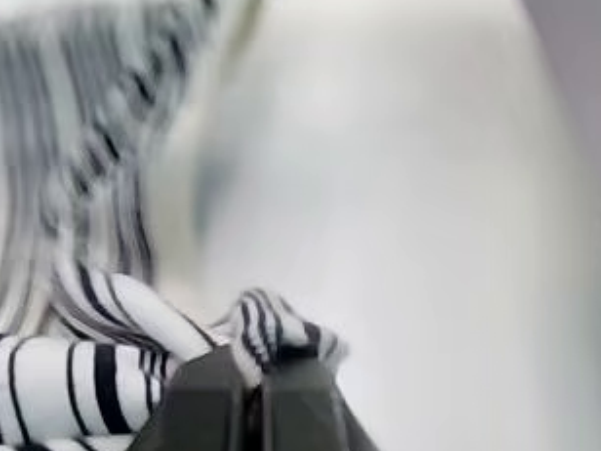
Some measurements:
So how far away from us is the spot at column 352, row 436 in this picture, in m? About 0.068 m
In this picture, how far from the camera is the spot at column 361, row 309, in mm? About 229 mm
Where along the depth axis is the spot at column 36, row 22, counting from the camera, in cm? About 29.3 cm
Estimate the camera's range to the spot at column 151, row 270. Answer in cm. About 22.2 cm
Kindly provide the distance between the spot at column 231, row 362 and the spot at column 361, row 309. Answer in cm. About 15.3 cm
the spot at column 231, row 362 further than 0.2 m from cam Nope
